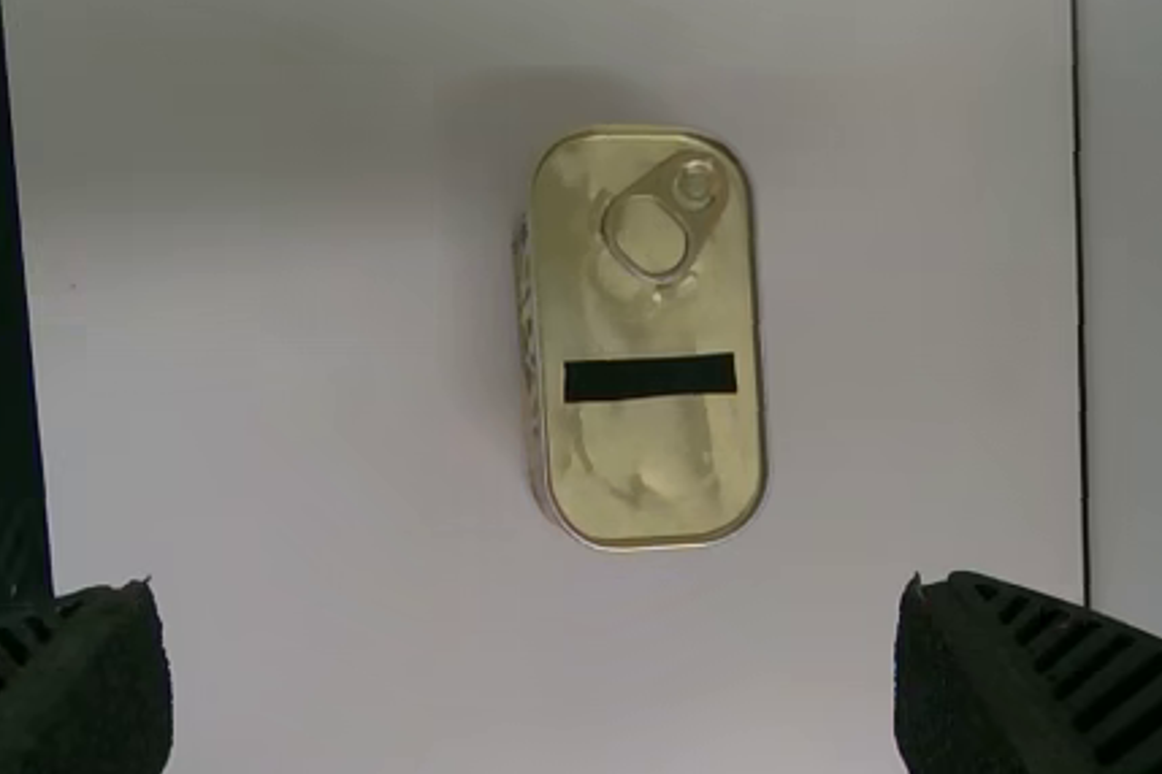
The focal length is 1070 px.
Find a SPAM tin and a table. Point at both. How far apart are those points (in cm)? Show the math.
SPAM tin: at (651, 474), depth ≈ 25.7 cm
Table: at (339, 704), depth ≈ 29.2 cm
Difference in the image plane ≈ 10.4 cm
Depth difference = 29.2 - 25.7 = 3.5 cm
Total distance = √(difference in the image plane² + depth difference²) = √(10.4² + 3.5²) = 11.0 cm
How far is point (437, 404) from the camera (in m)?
0.29
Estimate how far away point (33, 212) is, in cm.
27.1
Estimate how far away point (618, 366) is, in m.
0.26
